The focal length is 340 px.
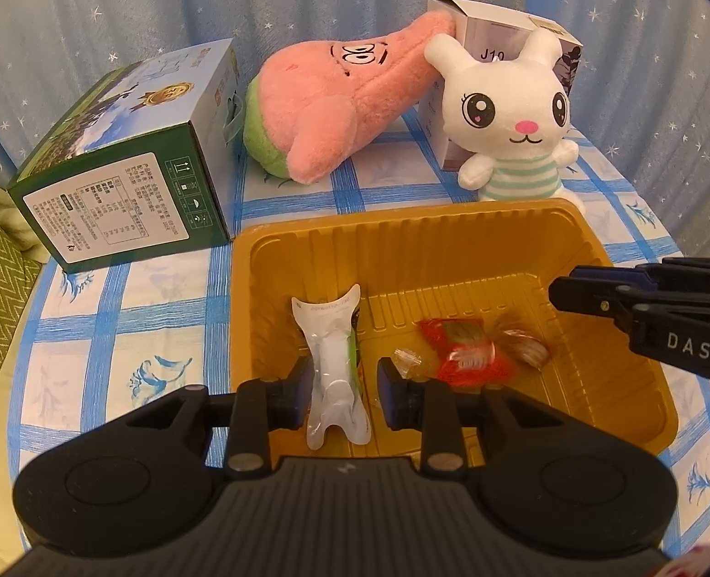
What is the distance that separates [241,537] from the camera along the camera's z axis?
0.040 meters

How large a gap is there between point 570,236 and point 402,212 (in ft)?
0.480

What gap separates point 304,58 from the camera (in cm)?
26.8

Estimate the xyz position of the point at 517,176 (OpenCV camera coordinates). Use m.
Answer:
(0.139, -0.095, 0.257)

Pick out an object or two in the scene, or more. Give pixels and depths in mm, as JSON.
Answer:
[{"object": "pink plush", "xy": [346, 98], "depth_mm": 270}, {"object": "red-wrapped candy", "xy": [465, 354], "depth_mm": 202}, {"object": "brown candy", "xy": [528, 349], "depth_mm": 227}, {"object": "white rabbit plush", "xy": [515, 116], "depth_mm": 222}, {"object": "white snack pouch", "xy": [332, 354], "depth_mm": 211}, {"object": "gold plastic tray", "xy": [401, 212], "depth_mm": 226}]

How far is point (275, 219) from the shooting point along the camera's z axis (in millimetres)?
314

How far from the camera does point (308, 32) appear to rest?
0.421 m

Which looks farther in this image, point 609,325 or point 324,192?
point 324,192

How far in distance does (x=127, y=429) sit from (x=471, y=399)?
0.304 feet

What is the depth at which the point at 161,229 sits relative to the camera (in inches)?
10.16

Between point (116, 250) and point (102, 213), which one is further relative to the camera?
point (116, 250)

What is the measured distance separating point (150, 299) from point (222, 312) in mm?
73

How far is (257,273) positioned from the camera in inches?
8.20

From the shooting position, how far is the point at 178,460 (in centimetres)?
5.6

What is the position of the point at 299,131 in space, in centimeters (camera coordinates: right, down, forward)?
(-4.6, -13.1, 26.0)

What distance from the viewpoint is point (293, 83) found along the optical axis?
0.875ft

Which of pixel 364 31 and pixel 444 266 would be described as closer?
pixel 444 266

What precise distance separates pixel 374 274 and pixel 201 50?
0.348 meters
